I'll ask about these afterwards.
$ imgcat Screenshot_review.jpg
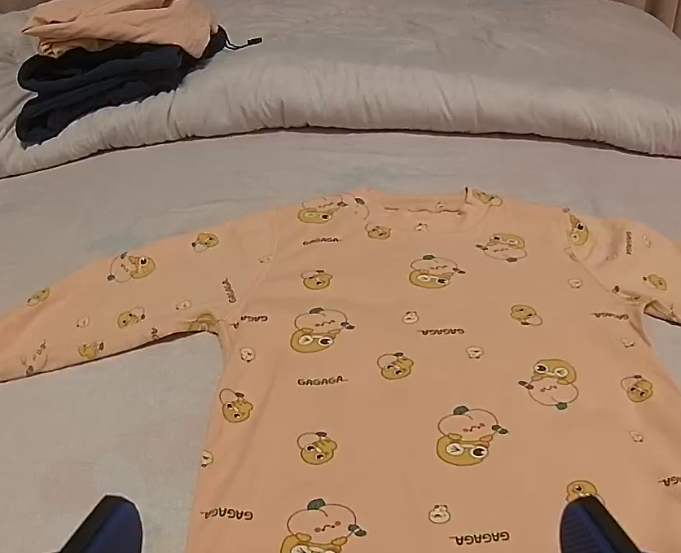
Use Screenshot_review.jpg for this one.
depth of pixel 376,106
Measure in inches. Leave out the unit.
24

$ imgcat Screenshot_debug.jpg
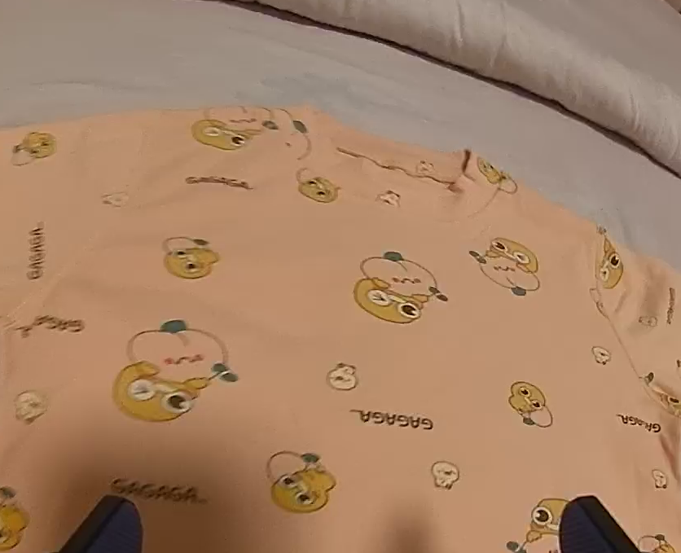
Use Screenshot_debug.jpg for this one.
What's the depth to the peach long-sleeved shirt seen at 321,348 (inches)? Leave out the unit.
8

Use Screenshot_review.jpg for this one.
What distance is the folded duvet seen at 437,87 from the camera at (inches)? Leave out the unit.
24

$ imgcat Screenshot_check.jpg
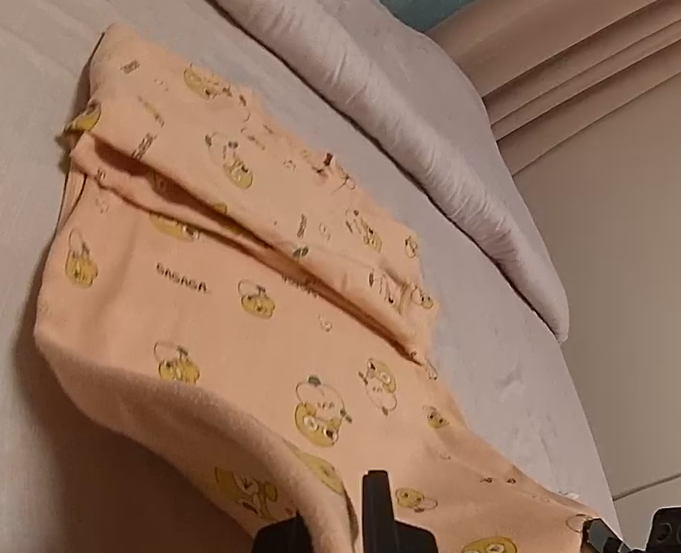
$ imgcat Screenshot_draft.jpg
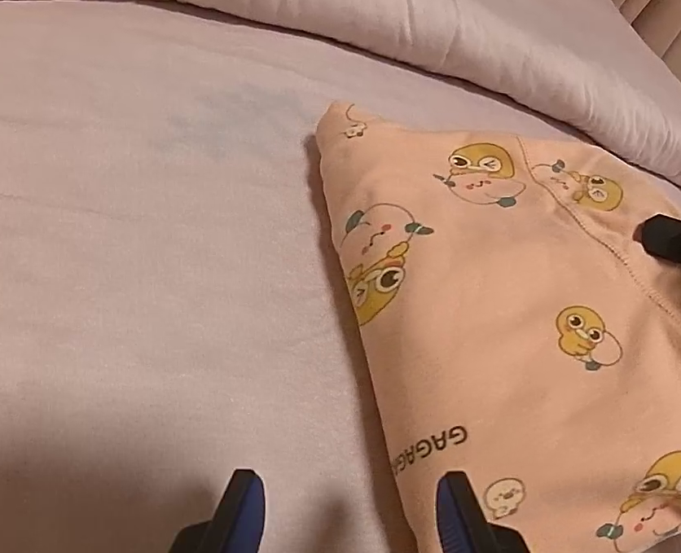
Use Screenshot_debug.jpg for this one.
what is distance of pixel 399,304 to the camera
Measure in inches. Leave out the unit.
9

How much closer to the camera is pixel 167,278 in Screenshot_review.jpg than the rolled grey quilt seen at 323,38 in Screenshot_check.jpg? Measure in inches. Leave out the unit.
4

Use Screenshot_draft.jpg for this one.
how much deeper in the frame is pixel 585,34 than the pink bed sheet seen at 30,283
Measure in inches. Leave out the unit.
18

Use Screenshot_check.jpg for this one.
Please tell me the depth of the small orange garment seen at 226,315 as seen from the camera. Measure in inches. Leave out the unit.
10

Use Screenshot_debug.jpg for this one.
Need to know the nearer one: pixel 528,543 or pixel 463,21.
pixel 528,543

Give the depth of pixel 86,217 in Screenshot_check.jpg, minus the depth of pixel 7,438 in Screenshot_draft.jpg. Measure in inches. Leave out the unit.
4

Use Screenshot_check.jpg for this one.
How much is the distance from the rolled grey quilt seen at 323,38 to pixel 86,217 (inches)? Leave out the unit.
17

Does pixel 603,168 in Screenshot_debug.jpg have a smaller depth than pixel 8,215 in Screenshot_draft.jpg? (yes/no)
no

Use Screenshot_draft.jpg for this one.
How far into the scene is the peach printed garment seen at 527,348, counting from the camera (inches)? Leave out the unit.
7

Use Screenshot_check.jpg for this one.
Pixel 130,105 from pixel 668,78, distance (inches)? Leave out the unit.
76

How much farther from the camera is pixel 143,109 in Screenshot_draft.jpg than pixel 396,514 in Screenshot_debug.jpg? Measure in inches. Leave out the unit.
3

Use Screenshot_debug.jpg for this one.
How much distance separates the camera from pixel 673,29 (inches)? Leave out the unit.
33

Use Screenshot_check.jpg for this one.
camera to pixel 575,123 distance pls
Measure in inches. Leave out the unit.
65

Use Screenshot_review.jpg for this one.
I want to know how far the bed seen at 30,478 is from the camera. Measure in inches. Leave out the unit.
11

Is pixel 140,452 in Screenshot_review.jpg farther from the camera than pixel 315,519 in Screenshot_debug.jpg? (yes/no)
yes

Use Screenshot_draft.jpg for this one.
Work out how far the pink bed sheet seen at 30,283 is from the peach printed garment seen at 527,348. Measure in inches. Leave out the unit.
7

